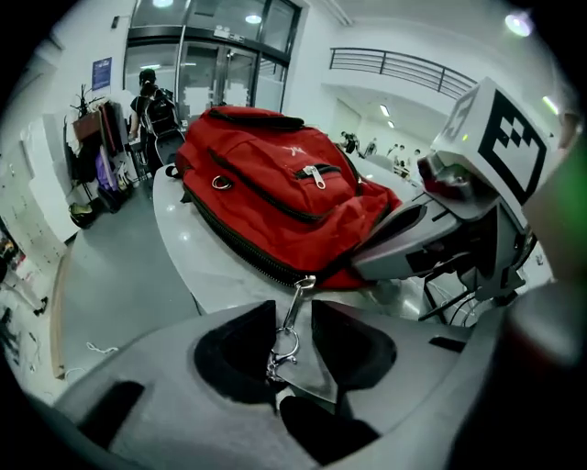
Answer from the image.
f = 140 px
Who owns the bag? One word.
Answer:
Unknown
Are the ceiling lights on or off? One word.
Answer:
On
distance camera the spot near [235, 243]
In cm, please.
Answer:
13.5 cm
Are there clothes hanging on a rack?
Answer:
Yes, clothes are hanging on a rack at the left.
